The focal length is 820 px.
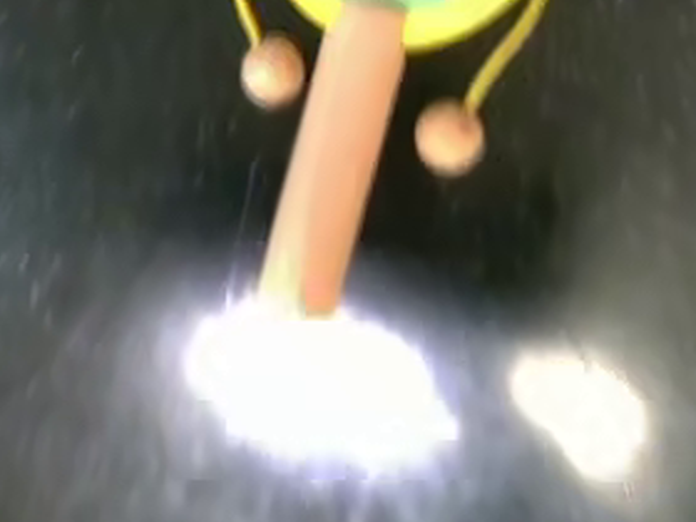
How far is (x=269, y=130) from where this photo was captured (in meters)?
0.15

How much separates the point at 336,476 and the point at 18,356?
0.07m

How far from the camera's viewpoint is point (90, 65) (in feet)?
0.49

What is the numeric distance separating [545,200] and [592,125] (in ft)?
0.05

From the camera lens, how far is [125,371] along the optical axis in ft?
0.53

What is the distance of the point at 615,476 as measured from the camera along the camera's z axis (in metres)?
0.17

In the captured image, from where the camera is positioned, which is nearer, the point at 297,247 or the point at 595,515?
the point at 297,247

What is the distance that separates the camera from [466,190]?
15.4 cm

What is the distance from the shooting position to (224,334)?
0.16 m

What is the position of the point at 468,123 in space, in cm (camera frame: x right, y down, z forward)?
(2.0, -2.4, 14.4)

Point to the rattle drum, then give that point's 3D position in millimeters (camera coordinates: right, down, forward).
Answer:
(356,38), at (1, -37, 134)

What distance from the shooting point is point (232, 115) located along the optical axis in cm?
15.1

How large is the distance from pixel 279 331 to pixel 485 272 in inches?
1.58

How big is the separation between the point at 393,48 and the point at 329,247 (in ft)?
0.12

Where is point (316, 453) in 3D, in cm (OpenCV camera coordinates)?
(-0.7, 3.8, 16.5)

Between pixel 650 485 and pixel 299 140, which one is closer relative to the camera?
pixel 299 140

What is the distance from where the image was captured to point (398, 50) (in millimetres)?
136
